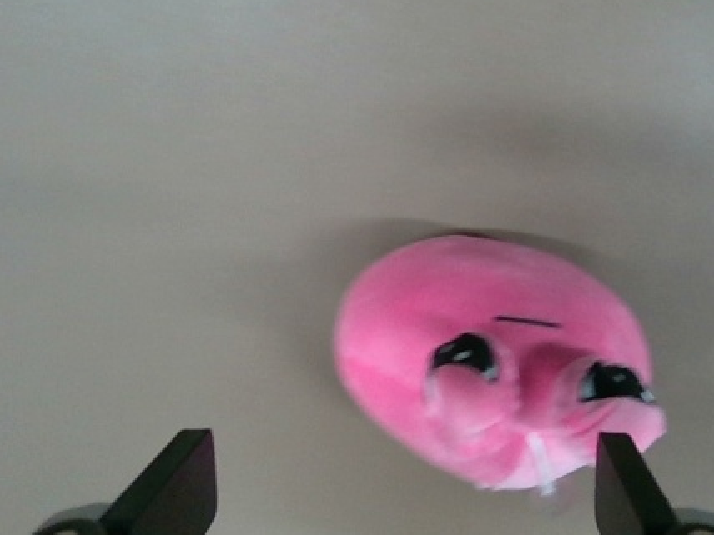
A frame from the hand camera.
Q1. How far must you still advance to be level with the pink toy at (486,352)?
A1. 13.1 centimeters from the fingertips.

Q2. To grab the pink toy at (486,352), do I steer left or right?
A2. Right.

